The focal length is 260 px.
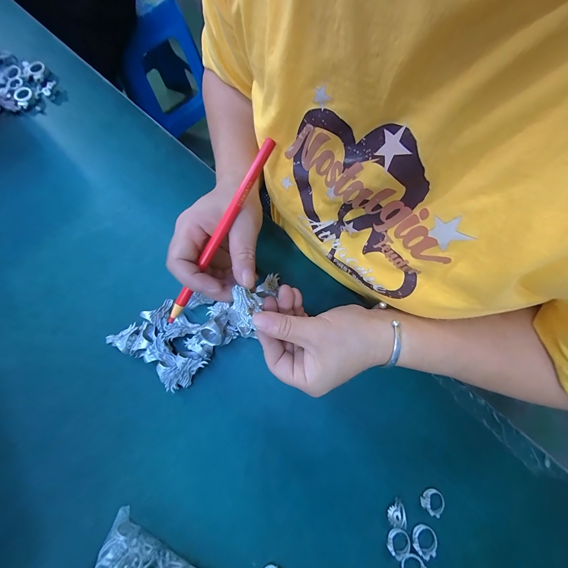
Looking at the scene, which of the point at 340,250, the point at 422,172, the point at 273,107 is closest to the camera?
the point at 422,172

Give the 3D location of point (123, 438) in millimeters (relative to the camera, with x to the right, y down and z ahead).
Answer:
(-169, 163, 274)

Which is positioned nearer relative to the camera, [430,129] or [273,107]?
[430,129]

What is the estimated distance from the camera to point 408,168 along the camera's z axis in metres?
0.149

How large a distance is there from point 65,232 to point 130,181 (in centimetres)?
10.7

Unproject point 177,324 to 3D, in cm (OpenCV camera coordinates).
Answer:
(-11.9, 4.5, 28.8)

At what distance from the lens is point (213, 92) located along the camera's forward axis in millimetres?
289

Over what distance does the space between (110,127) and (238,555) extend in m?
0.552

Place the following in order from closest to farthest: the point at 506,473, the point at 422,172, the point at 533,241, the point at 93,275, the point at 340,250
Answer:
the point at 533,241
the point at 422,172
the point at 340,250
the point at 506,473
the point at 93,275

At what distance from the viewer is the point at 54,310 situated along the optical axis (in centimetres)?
31.6

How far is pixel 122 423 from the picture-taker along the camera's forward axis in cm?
27.8

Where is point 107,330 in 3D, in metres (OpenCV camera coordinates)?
(-0.207, 0.054, 0.304)

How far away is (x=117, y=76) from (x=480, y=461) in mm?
1101

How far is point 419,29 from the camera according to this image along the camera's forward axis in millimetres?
112

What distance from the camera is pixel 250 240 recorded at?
0.216 metres

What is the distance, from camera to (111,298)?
0.317 metres

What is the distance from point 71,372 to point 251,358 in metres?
0.207

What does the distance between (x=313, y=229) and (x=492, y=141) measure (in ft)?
0.457

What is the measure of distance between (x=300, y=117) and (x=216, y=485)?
0.342 m

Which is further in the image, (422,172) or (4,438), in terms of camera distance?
(4,438)

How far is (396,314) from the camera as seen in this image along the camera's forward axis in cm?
21.9

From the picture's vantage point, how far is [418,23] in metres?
0.112
